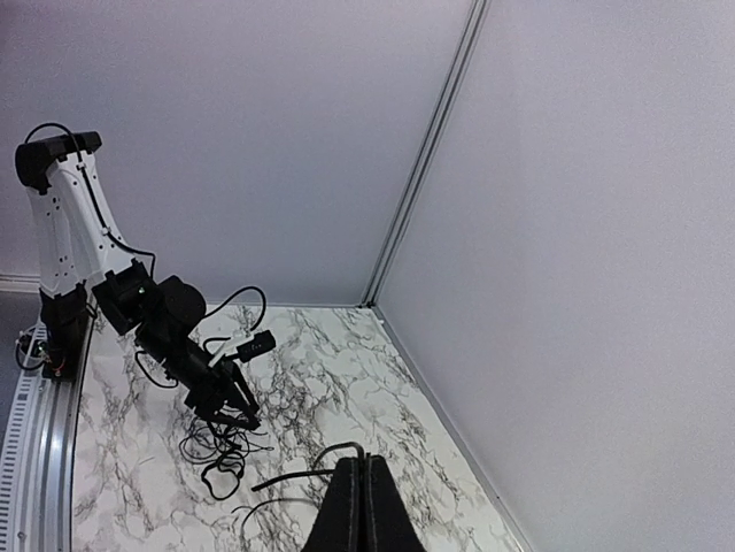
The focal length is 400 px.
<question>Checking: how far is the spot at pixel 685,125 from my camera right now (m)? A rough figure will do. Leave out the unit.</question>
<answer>0.40</answer>
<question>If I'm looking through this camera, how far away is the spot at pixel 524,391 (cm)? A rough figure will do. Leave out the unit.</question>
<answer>65</answer>
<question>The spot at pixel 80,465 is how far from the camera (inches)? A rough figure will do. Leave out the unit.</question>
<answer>18</answer>
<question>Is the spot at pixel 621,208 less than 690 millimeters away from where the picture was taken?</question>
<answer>yes</answer>
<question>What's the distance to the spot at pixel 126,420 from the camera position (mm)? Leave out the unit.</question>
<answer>555</answer>
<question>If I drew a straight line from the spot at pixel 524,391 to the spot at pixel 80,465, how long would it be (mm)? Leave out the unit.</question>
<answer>754</answer>
